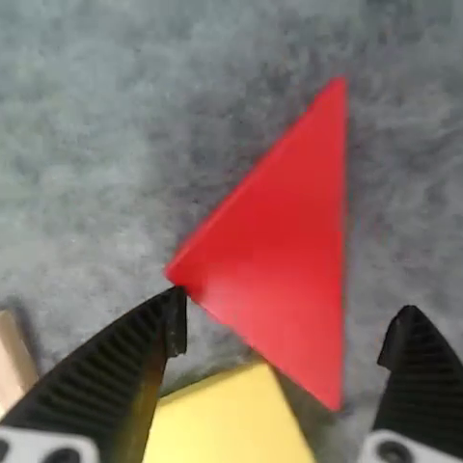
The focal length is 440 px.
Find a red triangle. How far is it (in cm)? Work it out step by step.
Pixel: (285, 235)
Edges: (186, 241), (344, 244)
Size in pixels = √((344 - 186)² + (244 - 241)²) = 158 px
Real size ≈ 4.4 cm
Distance = focal length · real size / size in pixels = 440 · 4.4 / 158 = 12.3 cm
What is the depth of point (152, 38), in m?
0.116
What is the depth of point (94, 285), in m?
0.140
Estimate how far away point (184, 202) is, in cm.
12.9
